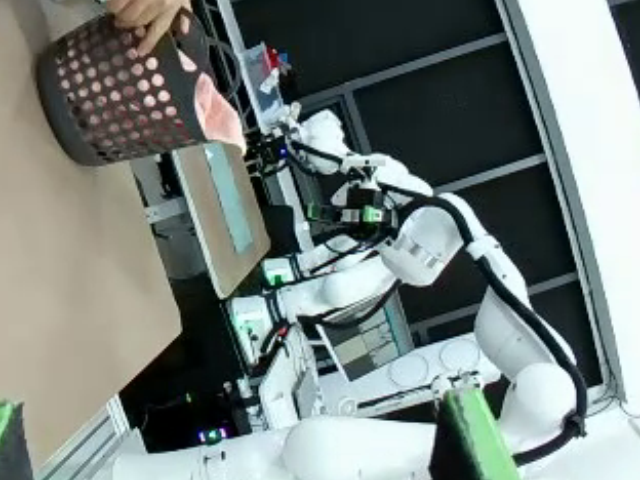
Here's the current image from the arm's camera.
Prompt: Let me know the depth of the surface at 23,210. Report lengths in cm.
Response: 81

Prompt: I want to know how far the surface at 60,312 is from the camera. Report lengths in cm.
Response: 83

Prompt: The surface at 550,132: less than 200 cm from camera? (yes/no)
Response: No.

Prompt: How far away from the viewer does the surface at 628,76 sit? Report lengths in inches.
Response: 163

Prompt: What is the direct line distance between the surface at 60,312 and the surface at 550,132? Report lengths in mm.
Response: 3999

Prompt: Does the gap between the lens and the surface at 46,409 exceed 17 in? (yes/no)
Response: Yes.

